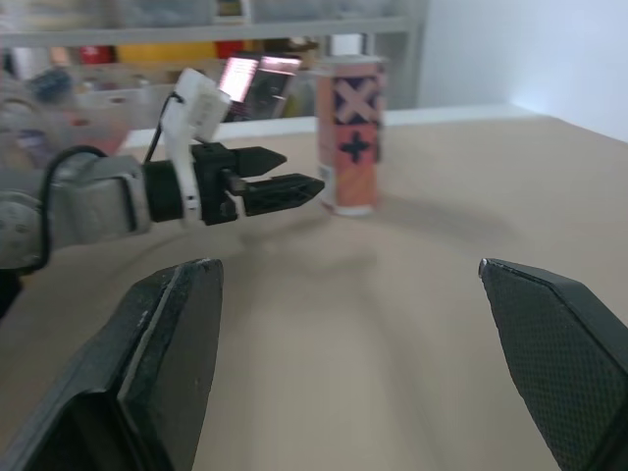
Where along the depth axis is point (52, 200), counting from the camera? 25.8 cm
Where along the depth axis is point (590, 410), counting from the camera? 6.2 cm
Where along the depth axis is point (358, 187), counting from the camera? 37.5 cm
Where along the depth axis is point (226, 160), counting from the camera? 30.8 cm
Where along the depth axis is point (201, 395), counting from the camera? 7.5 cm
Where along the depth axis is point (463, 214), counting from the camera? 37.6 cm
